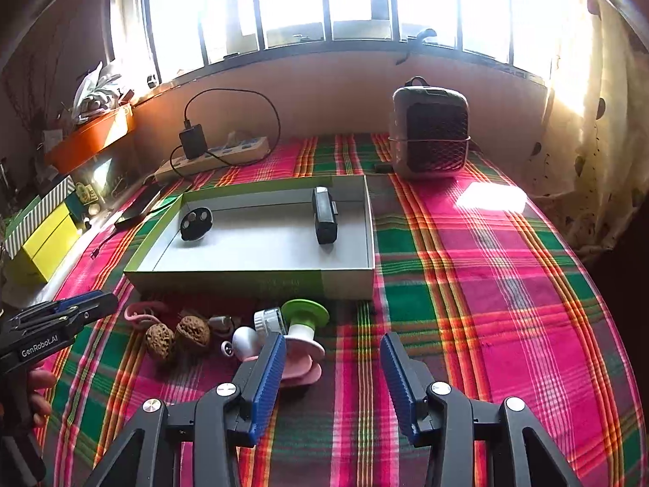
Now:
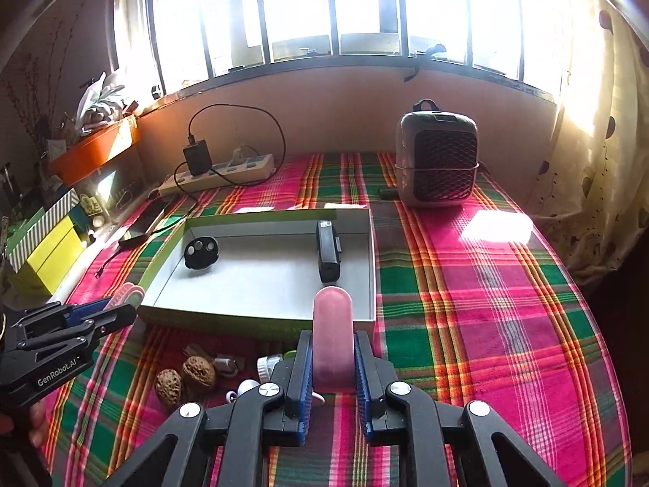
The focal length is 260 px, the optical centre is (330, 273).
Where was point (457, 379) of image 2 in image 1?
[462, 332]
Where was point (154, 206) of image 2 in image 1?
[150, 190]
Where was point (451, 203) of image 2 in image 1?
[445, 174]
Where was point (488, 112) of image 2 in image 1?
[479, 95]
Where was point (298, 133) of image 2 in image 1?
[292, 116]
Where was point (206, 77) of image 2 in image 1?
[201, 65]
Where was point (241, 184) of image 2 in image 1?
[236, 165]
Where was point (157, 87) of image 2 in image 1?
[153, 76]
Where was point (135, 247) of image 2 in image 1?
[131, 227]
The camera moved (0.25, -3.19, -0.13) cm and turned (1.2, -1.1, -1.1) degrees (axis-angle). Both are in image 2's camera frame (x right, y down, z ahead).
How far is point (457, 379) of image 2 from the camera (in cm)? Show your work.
Match in image 1: (462, 332)
Lens distortion: too large to triangulate
Estimated depth ≈ 17.2 cm
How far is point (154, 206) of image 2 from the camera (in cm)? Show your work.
Match in image 1: (150, 190)
Lens distortion: too large to triangulate
Estimated depth ≈ 42.1 cm
